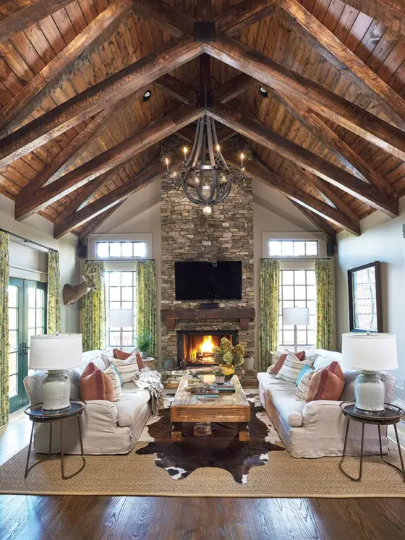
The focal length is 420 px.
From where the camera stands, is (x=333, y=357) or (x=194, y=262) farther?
(x=194, y=262)

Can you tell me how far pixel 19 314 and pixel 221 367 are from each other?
128 inches

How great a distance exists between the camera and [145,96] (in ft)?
21.2

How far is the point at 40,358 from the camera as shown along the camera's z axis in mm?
3908

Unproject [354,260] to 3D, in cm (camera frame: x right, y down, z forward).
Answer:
(291, -18, 802)

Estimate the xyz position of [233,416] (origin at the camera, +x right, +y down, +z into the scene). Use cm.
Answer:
(35, 163, 468)

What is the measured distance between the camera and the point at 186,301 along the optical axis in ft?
29.0

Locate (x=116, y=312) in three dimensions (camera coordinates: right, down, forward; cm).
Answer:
(-168, 84, 824)

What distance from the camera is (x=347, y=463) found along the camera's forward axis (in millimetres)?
4102

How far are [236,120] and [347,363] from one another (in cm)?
386

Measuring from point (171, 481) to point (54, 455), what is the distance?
55.6 inches

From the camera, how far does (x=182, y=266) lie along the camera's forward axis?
880 cm

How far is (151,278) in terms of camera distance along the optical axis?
29.6ft

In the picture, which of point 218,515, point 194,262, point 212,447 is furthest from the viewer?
point 194,262

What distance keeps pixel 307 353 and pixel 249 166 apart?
3.63 meters

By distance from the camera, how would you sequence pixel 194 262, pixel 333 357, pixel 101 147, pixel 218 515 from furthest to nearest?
pixel 194 262 → pixel 101 147 → pixel 333 357 → pixel 218 515

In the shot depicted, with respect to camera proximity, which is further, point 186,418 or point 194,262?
point 194,262

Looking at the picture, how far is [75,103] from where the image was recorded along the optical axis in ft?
14.8

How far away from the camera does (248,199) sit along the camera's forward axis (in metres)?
9.01

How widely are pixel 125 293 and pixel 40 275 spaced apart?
2261mm

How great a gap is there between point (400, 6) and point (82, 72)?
11.7ft

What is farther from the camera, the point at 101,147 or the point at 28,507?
the point at 101,147

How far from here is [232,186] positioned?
353 inches
